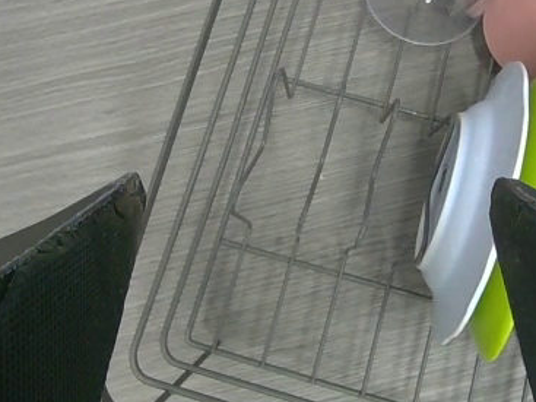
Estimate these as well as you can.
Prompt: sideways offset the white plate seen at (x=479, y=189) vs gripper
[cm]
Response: 6.6 cm right

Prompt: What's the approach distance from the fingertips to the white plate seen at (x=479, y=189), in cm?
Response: 5.6 cm

